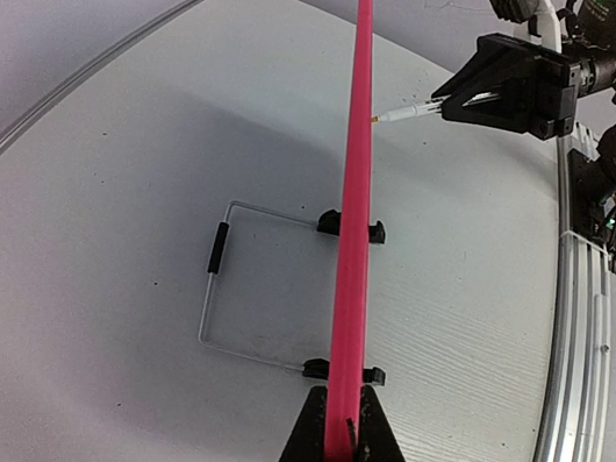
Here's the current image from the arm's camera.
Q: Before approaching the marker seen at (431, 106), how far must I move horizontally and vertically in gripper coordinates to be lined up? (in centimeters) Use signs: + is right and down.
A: [6.1, -2.7]
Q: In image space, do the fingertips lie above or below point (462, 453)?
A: above
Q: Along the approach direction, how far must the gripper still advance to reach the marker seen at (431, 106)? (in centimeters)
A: 21.7
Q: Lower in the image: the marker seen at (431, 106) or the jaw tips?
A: the jaw tips
